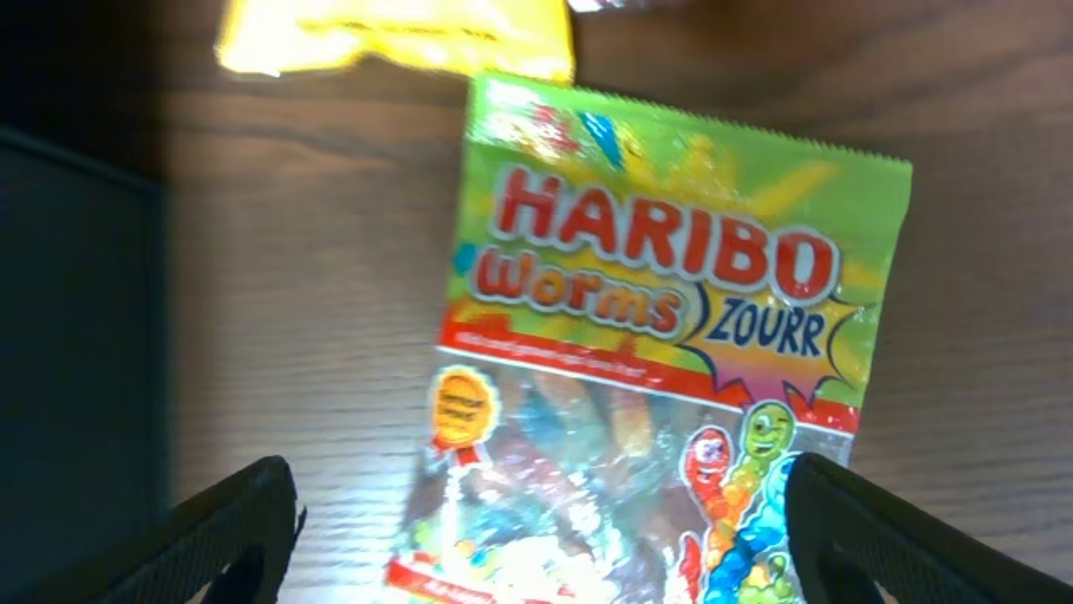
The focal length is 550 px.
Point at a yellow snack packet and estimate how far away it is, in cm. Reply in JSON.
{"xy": [463, 36], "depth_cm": 16.9}
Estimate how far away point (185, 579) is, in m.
0.067
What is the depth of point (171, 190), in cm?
19.2
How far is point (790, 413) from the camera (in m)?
0.168
